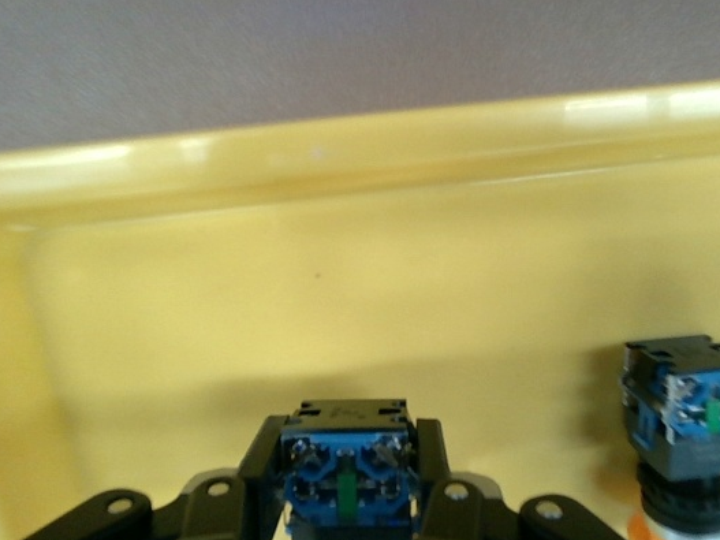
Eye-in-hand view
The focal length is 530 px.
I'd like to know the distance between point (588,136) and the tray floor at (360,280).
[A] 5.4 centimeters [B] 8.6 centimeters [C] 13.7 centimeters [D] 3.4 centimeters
B
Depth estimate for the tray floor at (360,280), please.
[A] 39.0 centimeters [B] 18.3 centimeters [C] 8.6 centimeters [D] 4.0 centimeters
B
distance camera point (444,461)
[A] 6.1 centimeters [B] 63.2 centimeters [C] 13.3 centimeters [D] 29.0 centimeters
C
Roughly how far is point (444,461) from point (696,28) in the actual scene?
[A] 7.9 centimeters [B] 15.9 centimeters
B
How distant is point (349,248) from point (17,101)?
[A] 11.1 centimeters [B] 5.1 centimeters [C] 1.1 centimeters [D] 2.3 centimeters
A
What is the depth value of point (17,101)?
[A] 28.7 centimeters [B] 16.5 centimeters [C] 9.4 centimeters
B
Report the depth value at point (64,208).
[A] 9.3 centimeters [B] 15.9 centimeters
B
